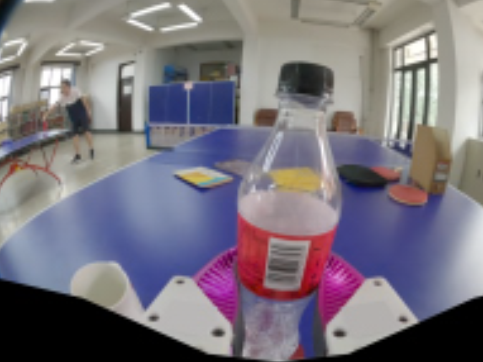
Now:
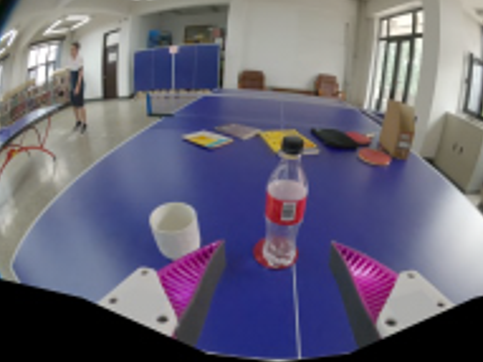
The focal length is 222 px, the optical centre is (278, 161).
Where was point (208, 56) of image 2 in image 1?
[223, 93]
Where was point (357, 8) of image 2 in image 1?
[370, 39]
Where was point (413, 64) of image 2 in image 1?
[430, 92]
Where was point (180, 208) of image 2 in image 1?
[119, 273]
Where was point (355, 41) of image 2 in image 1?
[370, 75]
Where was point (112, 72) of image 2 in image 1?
[127, 105]
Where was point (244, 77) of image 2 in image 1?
[259, 115]
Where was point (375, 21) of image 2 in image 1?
[389, 52]
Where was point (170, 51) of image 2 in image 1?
[185, 87]
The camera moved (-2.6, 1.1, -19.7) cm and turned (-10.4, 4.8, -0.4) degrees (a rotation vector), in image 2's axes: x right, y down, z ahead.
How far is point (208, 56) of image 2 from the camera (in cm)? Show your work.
Same point in image 1: (223, 93)
Lens distortion: too large to triangulate
Depth by eye ≈ 557.7 cm
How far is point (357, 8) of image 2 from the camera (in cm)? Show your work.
Same point in image 1: (370, 39)
Lens distortion: too large to triangulate
Depth by eye ≈ 527.5 cm
